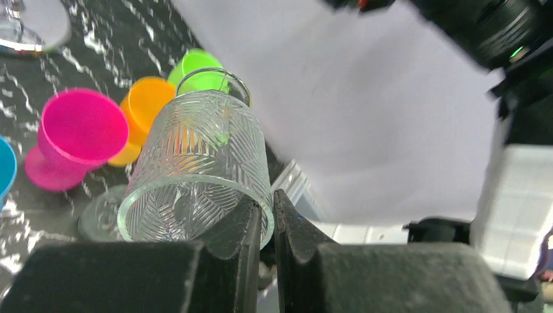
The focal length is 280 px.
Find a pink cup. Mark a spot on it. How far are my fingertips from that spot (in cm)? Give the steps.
Where the fingertips would meet: pixel (266, 192), depth ≈ 14.9 cm
Pink cup: pixel (83, 130), depth ≈ 35.7 cm
Ahead = object depth - fingertip depth = 35.7 - 14.9 = 20.8 cm
Right of the fingertips ≈ -23.7 cm
Down from the fingertips ≈ -5.5 cm
Distance = sqrt(ahead^2 + right^2 + down^2) = sqrt(20.8^2 + (-23.7)^2 + (-5.5)^2) = 32.0 cm
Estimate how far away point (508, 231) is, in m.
0.29
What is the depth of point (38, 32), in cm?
42.4
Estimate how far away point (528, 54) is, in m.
0.21
